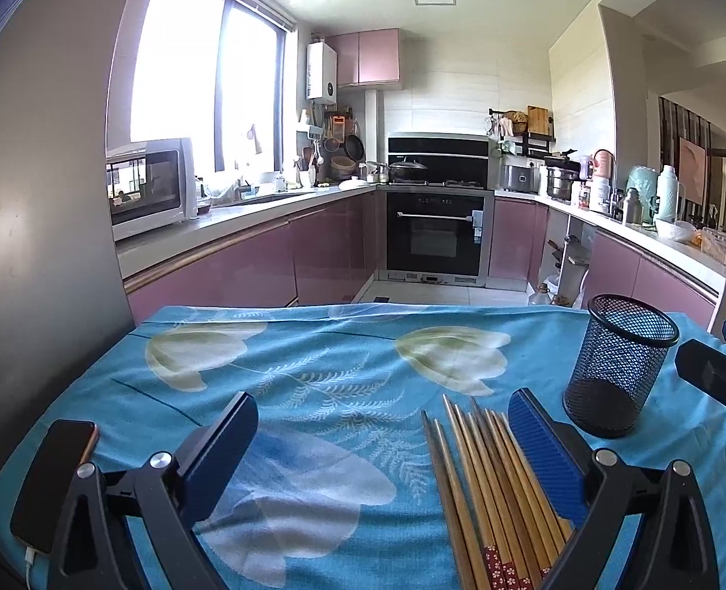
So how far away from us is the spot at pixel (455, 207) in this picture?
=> Around 221.3 centimetres
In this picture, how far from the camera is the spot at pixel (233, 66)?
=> Around 145.3 centimetres
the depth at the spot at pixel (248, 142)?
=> Around 129.8 centimetres
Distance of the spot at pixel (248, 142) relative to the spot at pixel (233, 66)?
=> Around 78.5 centimetres
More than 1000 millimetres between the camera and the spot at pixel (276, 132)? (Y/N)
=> Y
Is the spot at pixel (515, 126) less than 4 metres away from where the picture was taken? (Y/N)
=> Y
